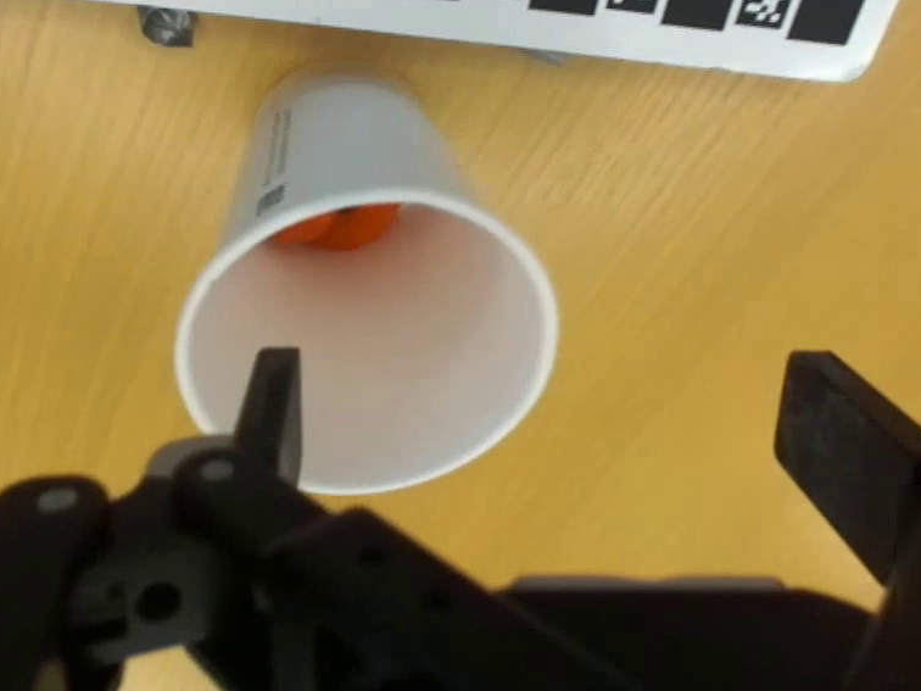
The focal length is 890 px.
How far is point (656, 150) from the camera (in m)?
0.307
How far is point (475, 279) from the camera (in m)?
0.246
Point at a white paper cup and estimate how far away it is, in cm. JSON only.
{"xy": [417, 315], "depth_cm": 26.3}
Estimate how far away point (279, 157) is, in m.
0.217
